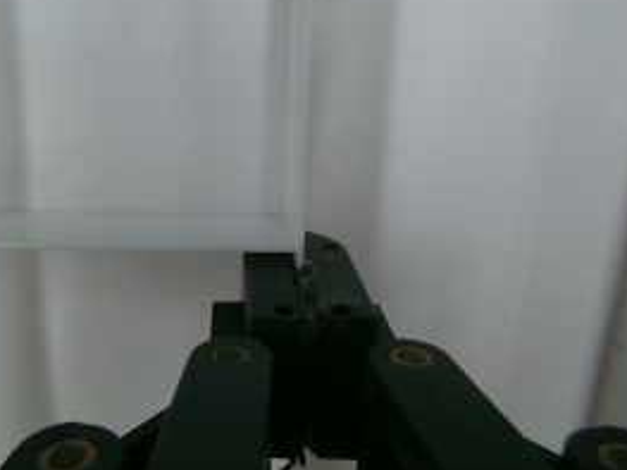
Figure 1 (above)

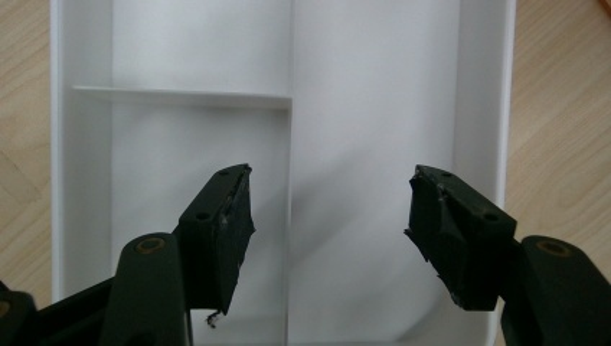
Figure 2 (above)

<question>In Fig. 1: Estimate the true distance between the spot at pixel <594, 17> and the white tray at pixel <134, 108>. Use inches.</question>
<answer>5.4</answer>
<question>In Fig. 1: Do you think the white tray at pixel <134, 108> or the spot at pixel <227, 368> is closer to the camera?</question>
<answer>spot at pixel <227, 368></answer>
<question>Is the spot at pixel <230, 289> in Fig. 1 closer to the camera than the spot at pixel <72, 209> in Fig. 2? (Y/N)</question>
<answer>N</answer>
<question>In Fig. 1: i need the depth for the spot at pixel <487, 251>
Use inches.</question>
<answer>6.7</answer>
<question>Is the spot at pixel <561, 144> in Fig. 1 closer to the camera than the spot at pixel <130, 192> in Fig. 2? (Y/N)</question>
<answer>N</answer>
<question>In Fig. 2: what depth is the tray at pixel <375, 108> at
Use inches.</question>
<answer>5.8</answer>
